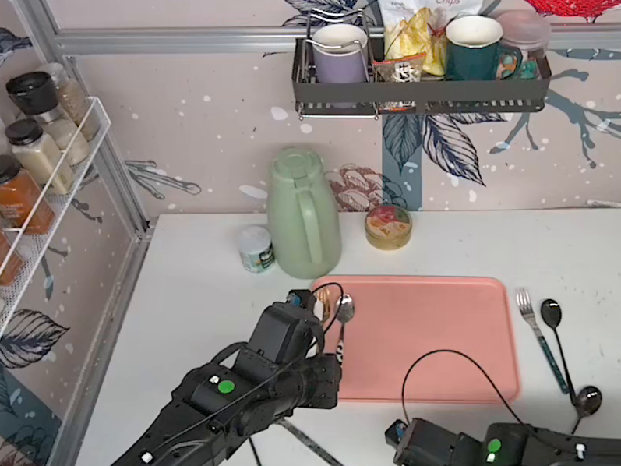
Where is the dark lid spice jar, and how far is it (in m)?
(34, 93), 0.797 m
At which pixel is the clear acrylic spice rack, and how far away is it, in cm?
(11, 150), 76.9 cm
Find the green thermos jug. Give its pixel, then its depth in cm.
(304, 212), 95.8 cm
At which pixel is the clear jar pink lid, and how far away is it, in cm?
(527, 30), 86.3 cm
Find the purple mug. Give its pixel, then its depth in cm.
(341, 49), 80.8 cm
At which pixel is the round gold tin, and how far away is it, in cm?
(387, 227), 117.3 cm
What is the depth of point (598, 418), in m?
0.93
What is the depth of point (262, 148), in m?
1.16
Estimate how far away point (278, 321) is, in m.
0.59
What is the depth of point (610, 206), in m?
1.29
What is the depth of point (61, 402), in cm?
99.0
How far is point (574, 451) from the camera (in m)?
0.54
